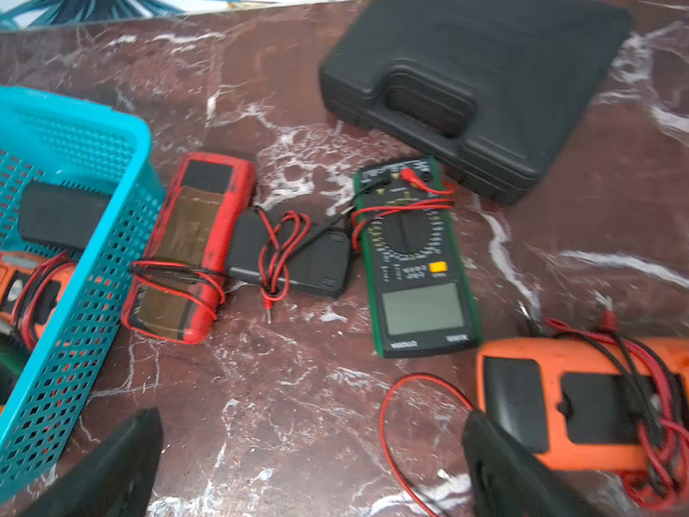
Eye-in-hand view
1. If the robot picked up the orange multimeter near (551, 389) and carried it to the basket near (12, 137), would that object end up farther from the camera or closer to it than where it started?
farther
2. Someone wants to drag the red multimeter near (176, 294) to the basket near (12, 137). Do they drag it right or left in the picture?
left
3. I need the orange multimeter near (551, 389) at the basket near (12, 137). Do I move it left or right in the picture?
left
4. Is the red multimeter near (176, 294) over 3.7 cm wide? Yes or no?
Yes.
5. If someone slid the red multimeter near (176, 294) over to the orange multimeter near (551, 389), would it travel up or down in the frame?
down
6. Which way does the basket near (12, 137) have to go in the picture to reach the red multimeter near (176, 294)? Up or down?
down
